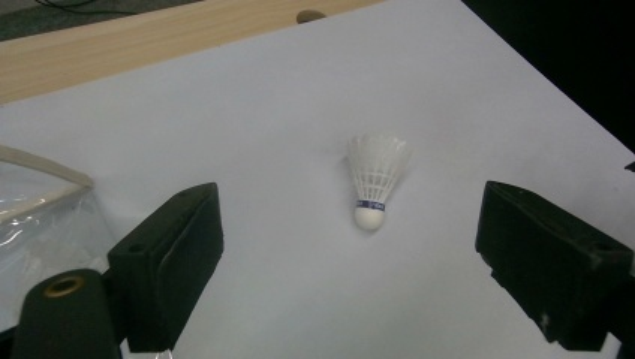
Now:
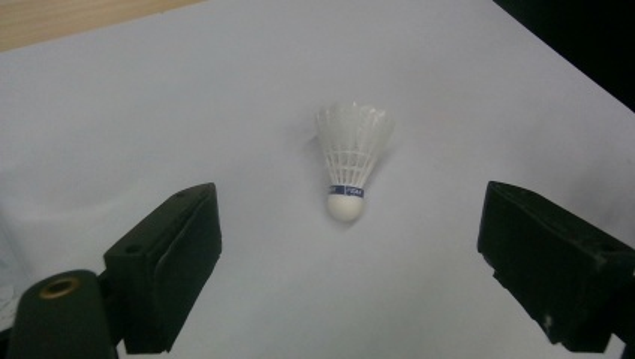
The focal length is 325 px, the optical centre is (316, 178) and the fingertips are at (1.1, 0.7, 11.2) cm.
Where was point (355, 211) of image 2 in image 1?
[377, 222]
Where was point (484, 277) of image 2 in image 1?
[484, 280]
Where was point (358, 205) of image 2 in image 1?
[380, 217]
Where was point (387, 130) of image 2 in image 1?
[406, 156]
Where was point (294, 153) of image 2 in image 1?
[326, 170]
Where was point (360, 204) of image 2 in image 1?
[381, 216]
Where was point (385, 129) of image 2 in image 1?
[405, 155]
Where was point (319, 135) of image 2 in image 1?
[350, 157]
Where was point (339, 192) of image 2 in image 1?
[364, 206]
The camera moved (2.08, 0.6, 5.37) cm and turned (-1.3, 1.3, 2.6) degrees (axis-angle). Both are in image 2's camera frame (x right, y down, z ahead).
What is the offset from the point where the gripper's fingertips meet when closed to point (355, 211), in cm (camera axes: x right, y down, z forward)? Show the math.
Match in image 1: (377, 222)
Lens distortion: small
With the camera's turn undone = (377, 222) rotated by (1.3, -1.3, -2.6) degrees = (371, 212)
Parallax in x = 371 - 355 = 16 px
Pixels from centre = 371 - 316 = 55 px
Depth = (focal length * move right - pixels from centre * move ahead) / parallax = (325 * 2.08 - 55 * 5.37) / 16 = (676 - 295.35) / 16 = 380.65 / 16 = 23.8 cm
Right of the camera = (x - centre x) * depth / focal length = (355 - 316) * 23.8 / 325 = 2.9 cm
Down from the camera = (y - centre y) * depth / focal length = (211 - 178) * 23.8 / 325 = 2.4 cm
From the fingertips = (right, down, depth) - fingertips = (2.9, 2.4, 23.8) - (1.1, 0.7, 11.2) = (1.8, 1.7, 12.6) cm
Between the fingers? no
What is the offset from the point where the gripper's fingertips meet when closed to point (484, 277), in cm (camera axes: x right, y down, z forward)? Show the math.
Match in image 1: (484, 280)
Lens distortion: small, but the point shifts too little to triangulate reliably
Depth by eye: about 25.0 cm
Right of the camera = (x - centre x) * depth / focal length = (484 - 316) * 25.0 / 325 = 12.9 cm
Down from the camera = (y - centre y) * depth / focal length = (277 - 178) * 25.0 / 325 = 7.6 cm
From the fingertips = (right, down, depth) - fingertips = (12.9, 7.6, 25.0) - (1.1, 0.7, 11.2) = (11.8, 6.9, 13.8) cm
Between the fingers? no
